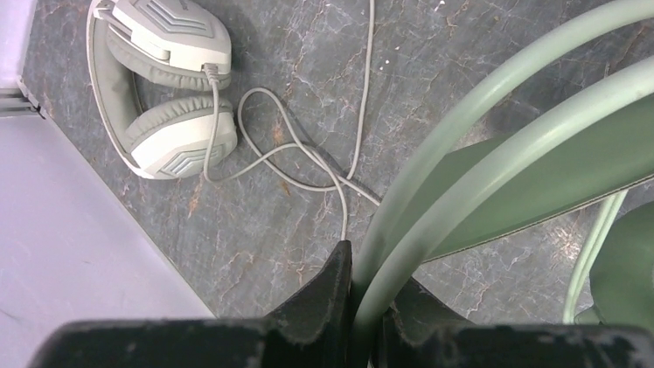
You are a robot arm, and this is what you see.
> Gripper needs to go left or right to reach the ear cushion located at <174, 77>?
Left.
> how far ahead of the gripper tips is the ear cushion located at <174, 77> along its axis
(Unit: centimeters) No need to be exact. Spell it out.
Nineteen centimetres.
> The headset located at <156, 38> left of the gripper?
Yep.
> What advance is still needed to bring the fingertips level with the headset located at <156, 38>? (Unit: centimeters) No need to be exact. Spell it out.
Twenty centimetres.
